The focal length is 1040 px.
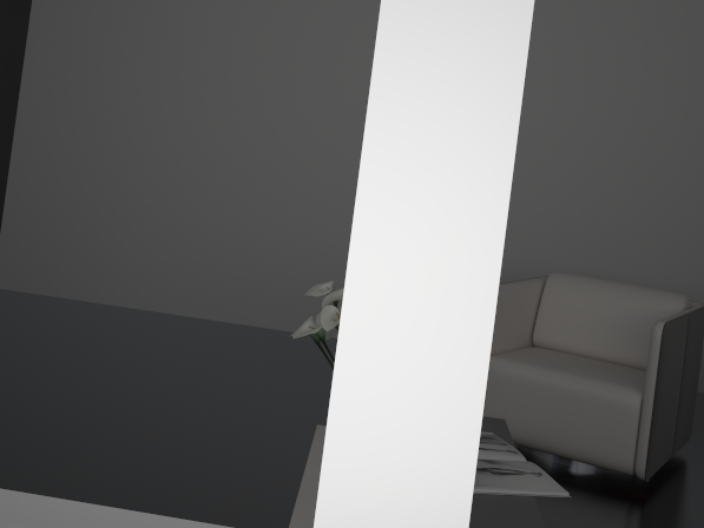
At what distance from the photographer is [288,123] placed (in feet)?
20.4

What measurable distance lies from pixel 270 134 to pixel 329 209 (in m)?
0.57

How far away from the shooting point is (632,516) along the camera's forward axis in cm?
386

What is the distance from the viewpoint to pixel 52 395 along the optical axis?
4365 mm

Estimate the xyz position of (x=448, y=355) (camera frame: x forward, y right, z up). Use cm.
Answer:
(56, 5, -5)

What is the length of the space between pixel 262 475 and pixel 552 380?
4.09 ft

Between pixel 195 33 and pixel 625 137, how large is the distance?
8.71 feet

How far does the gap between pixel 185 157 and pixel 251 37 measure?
0.84 meters

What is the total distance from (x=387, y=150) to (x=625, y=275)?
19.2ft

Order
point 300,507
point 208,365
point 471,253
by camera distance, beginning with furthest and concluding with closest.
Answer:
point 208,365
point 300,507
point 471,253

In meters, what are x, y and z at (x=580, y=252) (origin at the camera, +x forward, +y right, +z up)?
(6.18, 1.34, 0.07)

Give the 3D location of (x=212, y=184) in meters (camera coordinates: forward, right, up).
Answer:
(6.31, -0.85, 0.48)

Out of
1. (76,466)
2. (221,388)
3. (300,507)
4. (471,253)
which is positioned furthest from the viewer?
(221,388)

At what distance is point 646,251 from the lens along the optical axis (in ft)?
20.2

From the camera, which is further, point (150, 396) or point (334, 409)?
point (150, 396)

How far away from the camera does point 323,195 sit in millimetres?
6261

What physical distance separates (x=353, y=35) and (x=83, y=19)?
168 centimetres

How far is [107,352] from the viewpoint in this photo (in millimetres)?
5217

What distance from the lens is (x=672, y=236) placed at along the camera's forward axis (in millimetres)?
6121

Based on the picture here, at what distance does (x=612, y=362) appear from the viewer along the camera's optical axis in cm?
471

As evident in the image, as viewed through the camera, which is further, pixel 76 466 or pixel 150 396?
pixel 150 396

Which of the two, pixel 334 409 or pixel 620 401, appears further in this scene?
pixel 620 401

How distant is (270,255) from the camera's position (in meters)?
6.33
